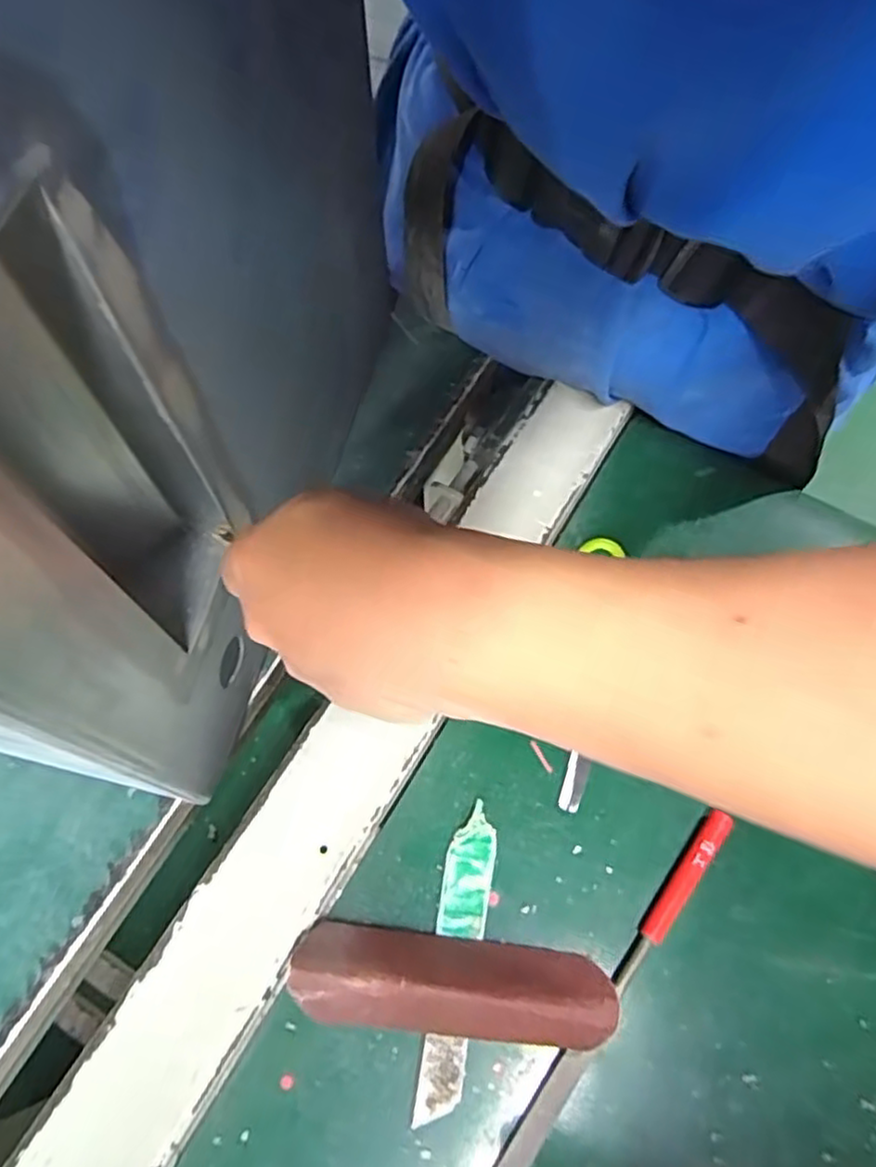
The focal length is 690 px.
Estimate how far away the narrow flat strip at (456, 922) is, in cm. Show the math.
Opposite edges: (480, 798), (433, 1123)
Real size ≈ 13.1 cm
Size in the image = √((480 - 433)² + (1123 - 798)²) = 328 px
Depth = focal length × real size / size in the image = 690 × 13.1 / 328 = 27.6 cm
